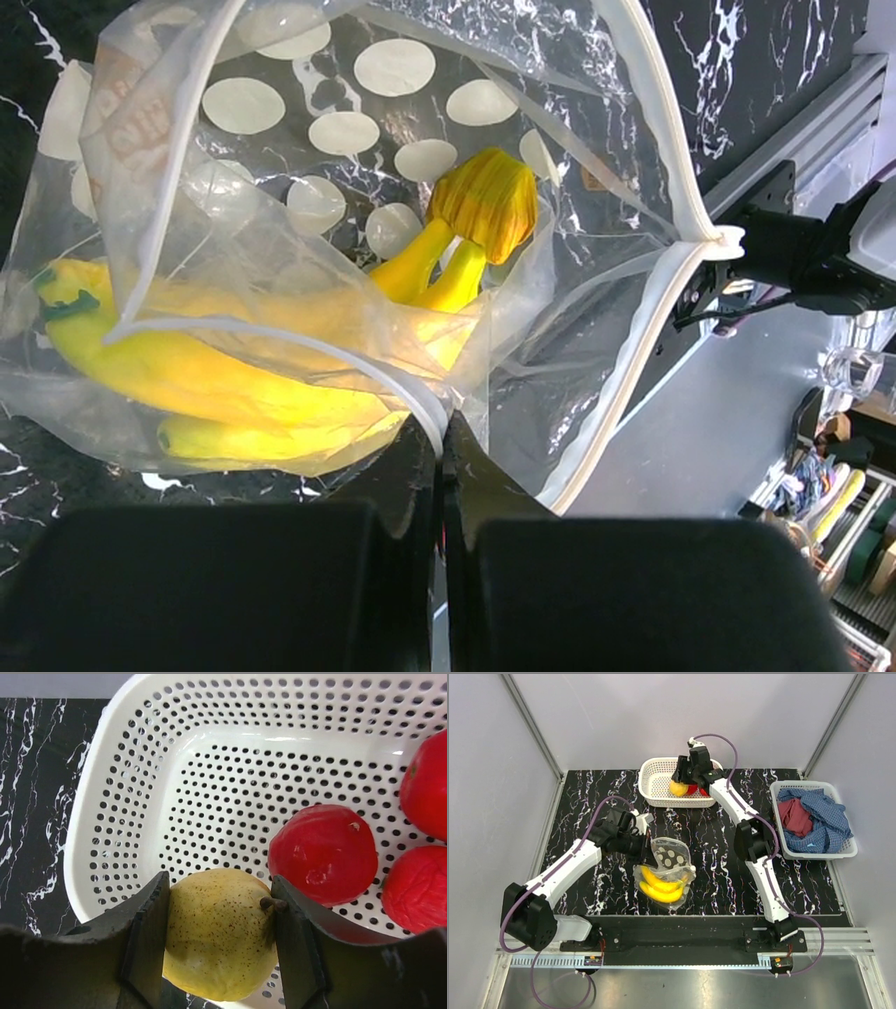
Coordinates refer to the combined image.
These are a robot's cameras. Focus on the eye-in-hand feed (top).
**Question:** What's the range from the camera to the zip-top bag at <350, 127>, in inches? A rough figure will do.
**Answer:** 10

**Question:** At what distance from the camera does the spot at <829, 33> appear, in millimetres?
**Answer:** 505

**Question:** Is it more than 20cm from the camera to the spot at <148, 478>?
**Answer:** Yes

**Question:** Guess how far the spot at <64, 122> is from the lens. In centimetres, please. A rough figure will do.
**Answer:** 19

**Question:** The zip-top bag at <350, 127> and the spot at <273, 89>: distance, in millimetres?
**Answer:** 37

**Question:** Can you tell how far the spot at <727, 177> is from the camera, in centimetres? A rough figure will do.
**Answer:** 48

